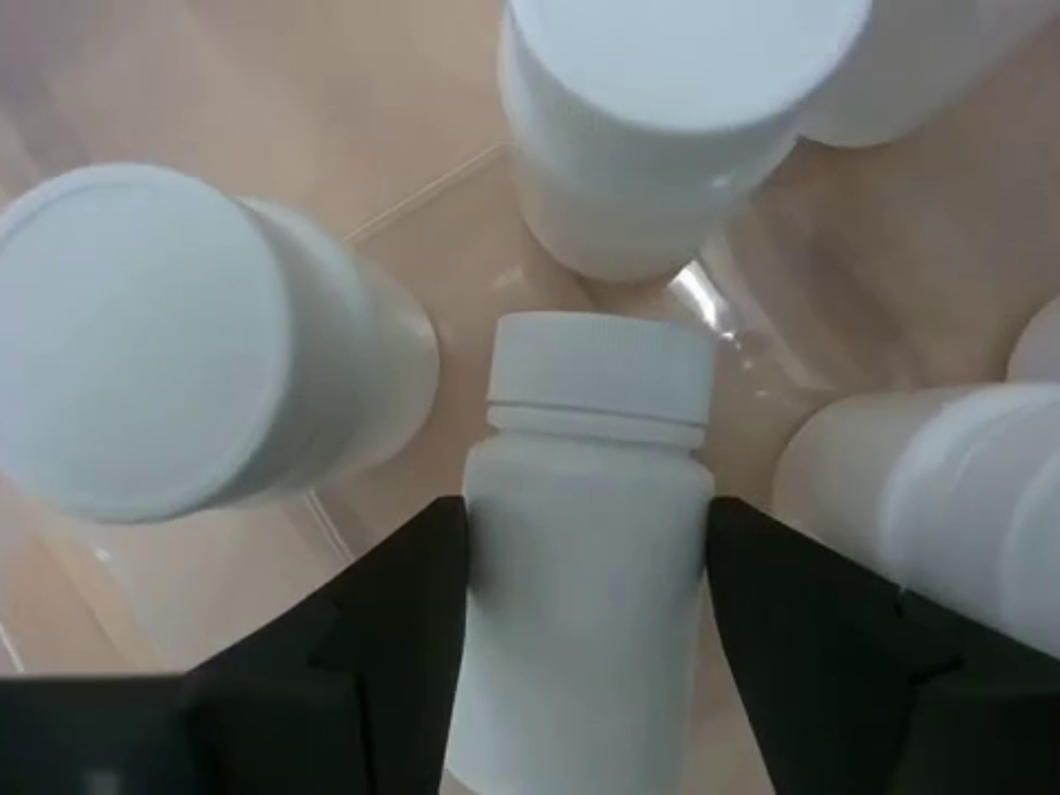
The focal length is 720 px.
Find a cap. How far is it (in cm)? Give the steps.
Position in the image: (586, 363)
Edge pixels: (495, 353), (712, 377)
Apparent span = sqrt((712 - 495)^2 + (377 - 353)^2) = 218 px
Real span ≈ 3.4 cm
Depth = focal length * real span / apparent span = 720 * 3.4 / 218 = 11.2 cm
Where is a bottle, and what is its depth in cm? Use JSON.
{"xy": [590, 486], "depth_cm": 10.2}
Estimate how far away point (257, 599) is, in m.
0.135
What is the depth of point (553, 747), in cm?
10.6
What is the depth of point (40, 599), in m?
0.135
